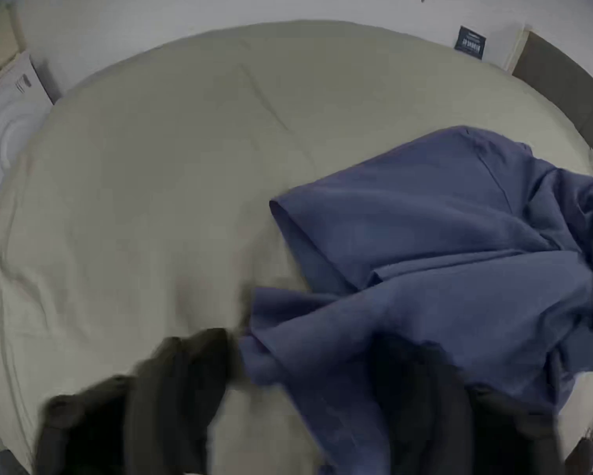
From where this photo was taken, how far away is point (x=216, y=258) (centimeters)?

15.1 cm

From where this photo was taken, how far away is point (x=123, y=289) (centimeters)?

13.4 cm

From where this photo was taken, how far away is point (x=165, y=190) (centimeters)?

18.2 cm

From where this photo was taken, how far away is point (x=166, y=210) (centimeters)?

17.0 cm

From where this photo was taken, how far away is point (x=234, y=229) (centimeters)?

16.3 cm

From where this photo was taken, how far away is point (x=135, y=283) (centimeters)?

13.7 cm

